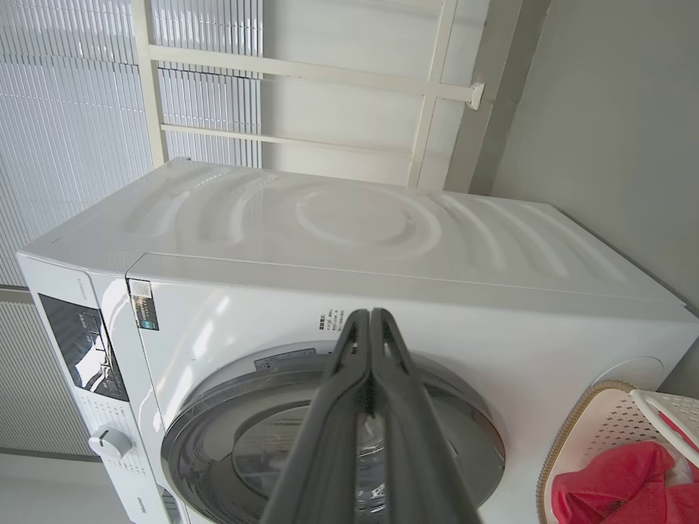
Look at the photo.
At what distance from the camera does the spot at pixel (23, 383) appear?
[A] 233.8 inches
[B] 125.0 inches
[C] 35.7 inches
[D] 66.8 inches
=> D
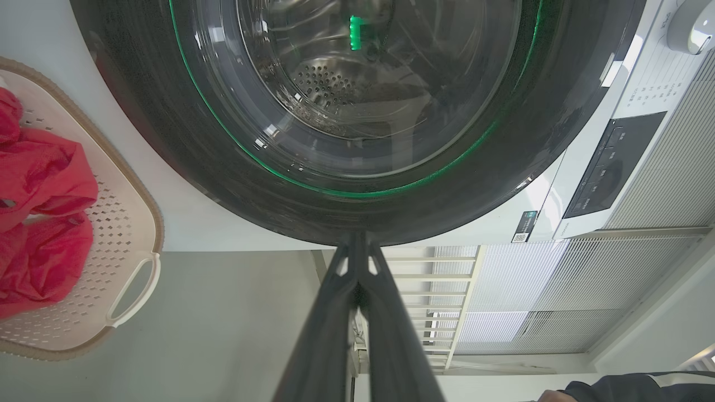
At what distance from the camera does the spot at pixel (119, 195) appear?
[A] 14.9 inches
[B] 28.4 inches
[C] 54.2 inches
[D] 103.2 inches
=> A
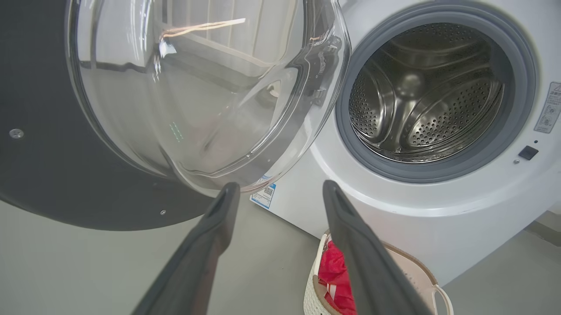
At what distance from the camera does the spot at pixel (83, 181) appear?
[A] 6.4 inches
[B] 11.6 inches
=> A
